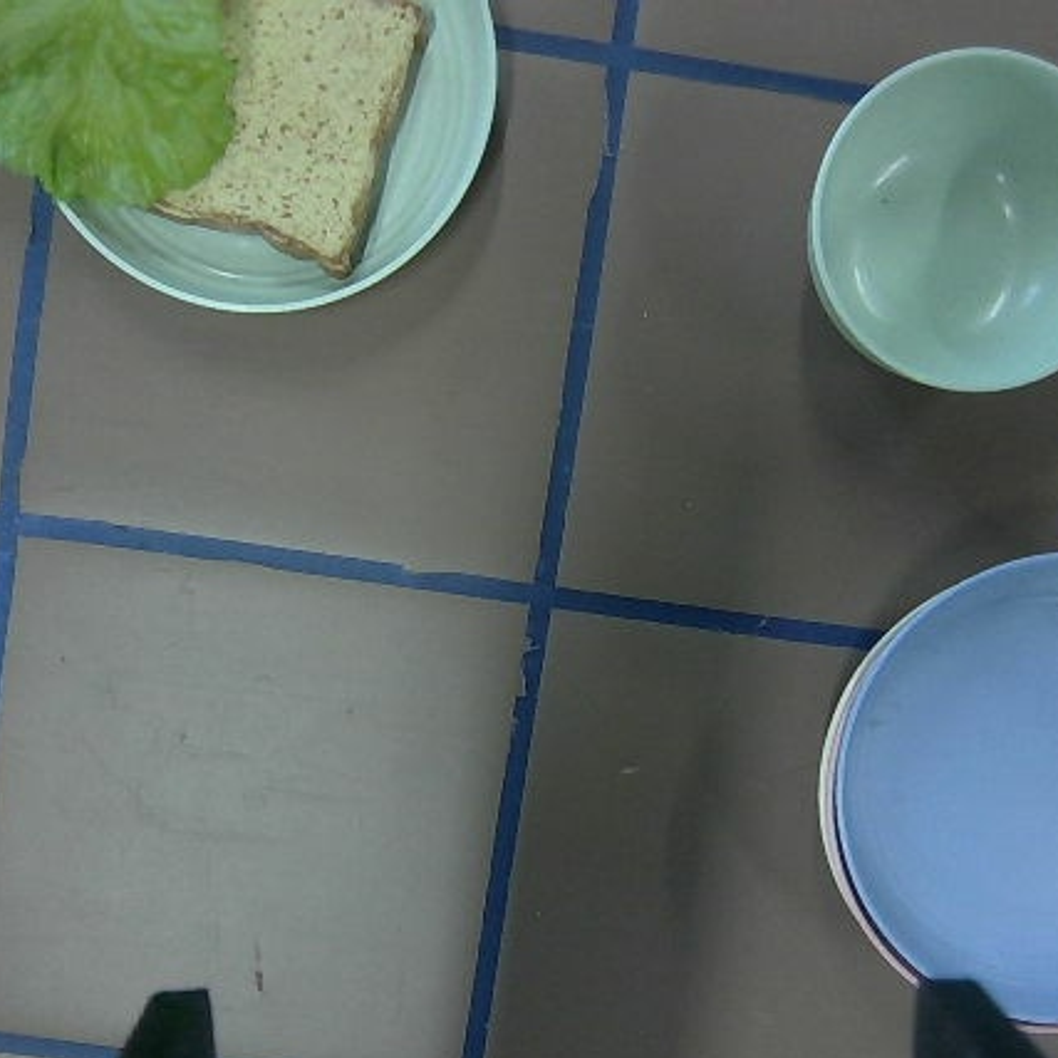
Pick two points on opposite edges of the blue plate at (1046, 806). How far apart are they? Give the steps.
Actual span ≈ 20.5 cm
Opposite edges: (1043, 556), (1043, 1024)
Span in the image = 1024 - 556 = 468 px
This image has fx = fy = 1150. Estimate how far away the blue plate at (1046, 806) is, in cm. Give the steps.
Distance from the camera = focal length · actual span / span in the image = 1150 · 20.5 / 468 = 50.4 cm
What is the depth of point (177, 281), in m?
0.495
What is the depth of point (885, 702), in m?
0.516
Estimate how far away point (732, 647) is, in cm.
52.6
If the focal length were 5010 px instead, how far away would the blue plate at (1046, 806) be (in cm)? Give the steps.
Distance from the camera = focal length · actual span / span in the image = 5010 · 20.5 / 468 = 219.5 cm
